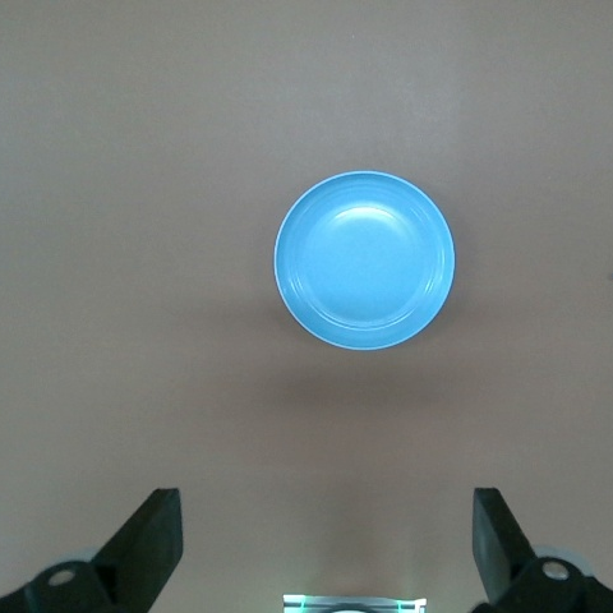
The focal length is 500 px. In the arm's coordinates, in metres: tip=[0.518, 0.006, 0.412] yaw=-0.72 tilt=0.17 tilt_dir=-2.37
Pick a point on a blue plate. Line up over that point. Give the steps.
Blue plate: at (364, 261)
Where the gripper would land: (355, 272)
Gap right in the image ≈ 0.011 m
Gap up in the image ≈ 0.013 m
Image right, in the arm's axes = (cos(yaw), sin(yaw)) = (cos(-0.72), sin(-0.72)) = (0.752, -0.659)
Image up, in the arm's axes = (-sin(yaw), cos(yaw)) = (0.659, 0.752)
Move = gap right × image right + gap up × image up = 0.011 × (0.752, -0.659) + 0.013 × (0.659, 0.752) = (0.017, 0.003) m
Target = tip + move = (0.518, 0.006) + (0.017, 0.003) = (0.535, 0.009) m
Distance to move = √(0.017² + 0.003²) = 0.017 m
Lined up before the move (within 0.02 m)? 0.017 < 0.02, so yes
